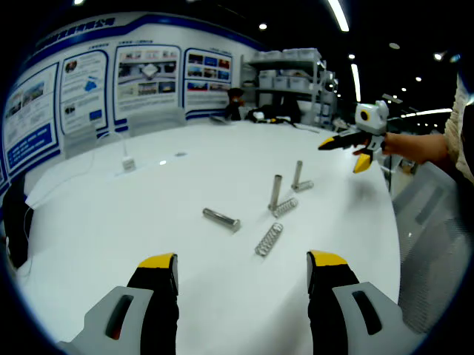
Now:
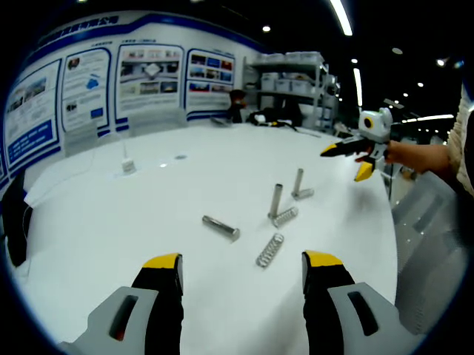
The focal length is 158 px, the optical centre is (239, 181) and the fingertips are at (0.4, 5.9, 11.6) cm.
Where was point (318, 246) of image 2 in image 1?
[319, 238]
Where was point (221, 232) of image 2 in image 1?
[222, 224]
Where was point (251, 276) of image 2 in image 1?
[251, 267]
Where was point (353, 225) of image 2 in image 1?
[353, 216]
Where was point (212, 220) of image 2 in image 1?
[213, 213]
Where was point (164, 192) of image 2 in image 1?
[164, 188]
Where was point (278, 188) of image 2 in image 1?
[277, 179]
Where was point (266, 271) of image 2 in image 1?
[266, 260]
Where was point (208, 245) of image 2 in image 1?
[208, 237]
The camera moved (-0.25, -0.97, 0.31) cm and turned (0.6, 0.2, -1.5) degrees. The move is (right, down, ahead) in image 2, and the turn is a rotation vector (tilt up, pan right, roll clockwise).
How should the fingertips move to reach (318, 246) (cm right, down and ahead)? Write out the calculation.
In image 1: (319, 238)
Lens distortion: too large to triangulate
Depth: about 18.7 cm
Right of the camera: about 11.1 cm
Down from the camera: about 9.2 cm
From the fingertips = (right, down, depth) - fingertips = (11.1, 9.2, 18.7) - (0.4, 5.9, 11.6) = (10.7, 3.3, 7.1) cm
Would the fingertips close on that exact spot? no
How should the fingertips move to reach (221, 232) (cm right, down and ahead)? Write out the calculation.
In image 1: (222, 224)
Lens distortion: small
Without the rotation = (222, 224) rotated by (-0.6, -0.2, 1.5) degrees = (220, 225)
Disparity in y = 225 - 232 = -7 px, too small to triangulate
Depth: about 20.9 cm
Right of the camera: about -2.4 cm
Down from the camera: about 7.1 cm
From the fingertips = (right, down, depth) - fingertips = (-2.4, 7.1, 20.9) - (0.4, 5.9, 11.6) = (-2.8, 1.2, 9.3) cm
Would the fingertips close on that exact spot? no
